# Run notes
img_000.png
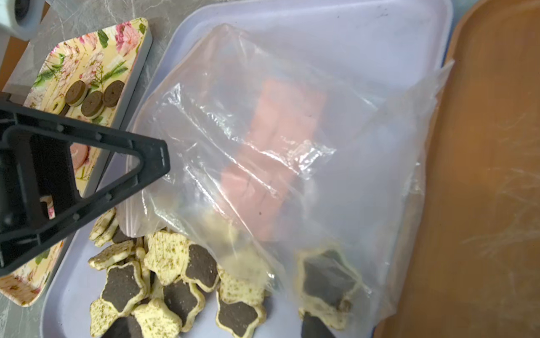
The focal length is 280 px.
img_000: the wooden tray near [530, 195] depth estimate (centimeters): 14.6
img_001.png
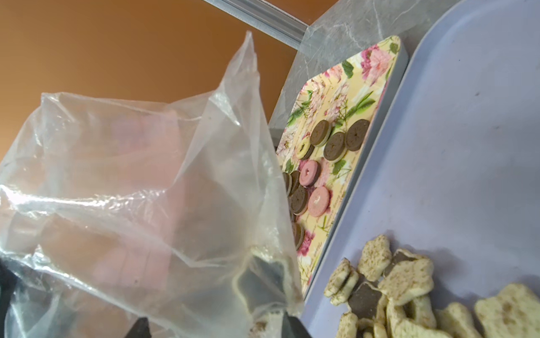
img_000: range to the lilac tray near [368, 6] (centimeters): 21.4
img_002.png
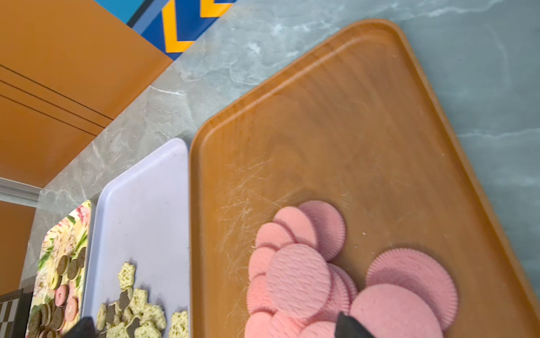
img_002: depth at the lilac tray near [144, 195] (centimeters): 36.8
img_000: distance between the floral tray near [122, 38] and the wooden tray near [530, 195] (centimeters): 37.9
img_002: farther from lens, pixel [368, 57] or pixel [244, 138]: pixel [244, 138]
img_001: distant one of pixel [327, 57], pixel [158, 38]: pixel [158, 38]
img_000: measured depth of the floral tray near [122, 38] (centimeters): 32.4
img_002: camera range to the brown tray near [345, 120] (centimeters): 23.4
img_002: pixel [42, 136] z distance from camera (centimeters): 54.2
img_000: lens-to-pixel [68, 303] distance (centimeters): 20.5
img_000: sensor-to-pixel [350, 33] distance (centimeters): 21.1
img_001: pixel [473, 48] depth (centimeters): 22.2
